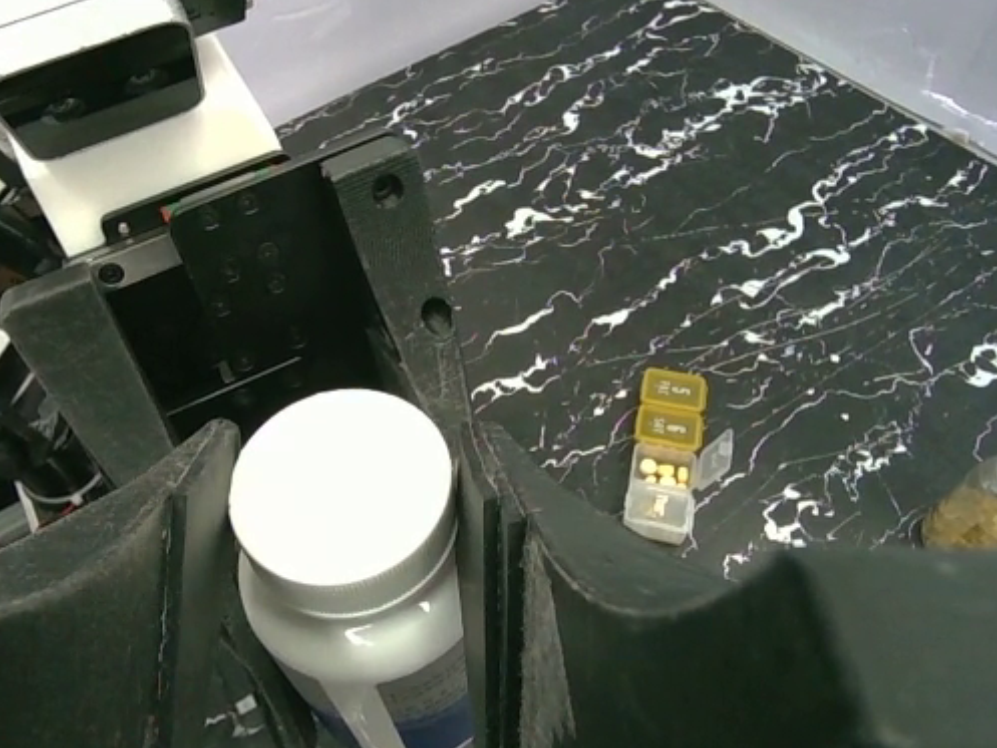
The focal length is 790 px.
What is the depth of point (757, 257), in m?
0.617
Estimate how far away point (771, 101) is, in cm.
72.6
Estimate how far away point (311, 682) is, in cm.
14.4
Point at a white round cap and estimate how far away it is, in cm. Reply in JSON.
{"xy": [344, 480], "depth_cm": 13.4}
